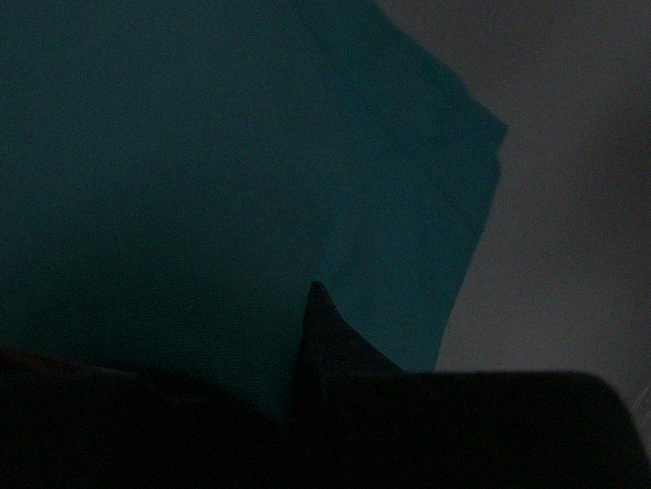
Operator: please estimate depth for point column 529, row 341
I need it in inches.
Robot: 14.5
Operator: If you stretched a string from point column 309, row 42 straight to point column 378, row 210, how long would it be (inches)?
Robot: 4.2
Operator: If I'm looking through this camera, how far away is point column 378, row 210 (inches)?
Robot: 11.3
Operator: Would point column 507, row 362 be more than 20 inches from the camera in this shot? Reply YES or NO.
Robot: NO
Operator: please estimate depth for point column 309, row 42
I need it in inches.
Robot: 10.6
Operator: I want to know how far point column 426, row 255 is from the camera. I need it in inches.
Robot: 12.0
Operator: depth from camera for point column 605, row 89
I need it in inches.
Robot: 13.7
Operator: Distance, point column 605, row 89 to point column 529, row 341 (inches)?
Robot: 7.7
